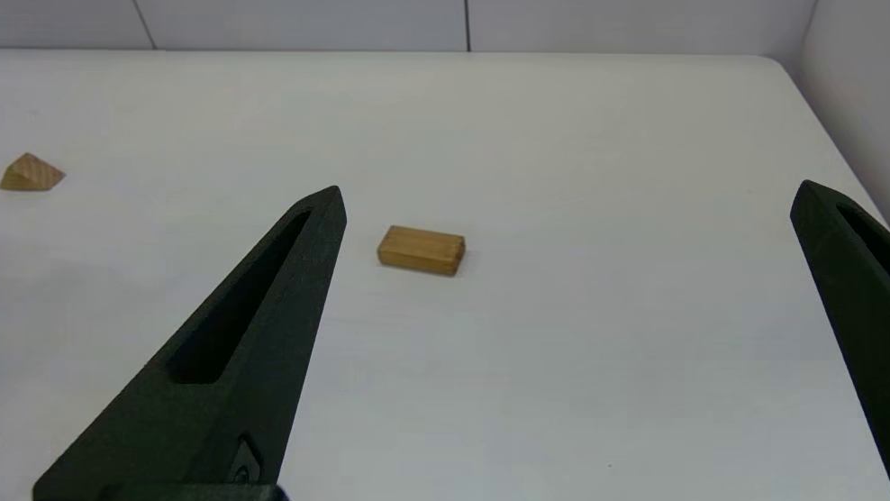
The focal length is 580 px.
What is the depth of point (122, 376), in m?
0.348
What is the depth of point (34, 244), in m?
0.445
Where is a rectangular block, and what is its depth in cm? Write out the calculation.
Pixel: (421, 249)
Endpoints: (379, 244), (463, 257)
Span in pixels = sqrt((463 - 379)**2 + (257 - 244)**2) = 85 px
True span ~ 6.1 cm
Distance = focal length * true span / span in pixels = 580 * 6.1 / 85 = 41.6 cm
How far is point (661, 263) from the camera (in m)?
0.415
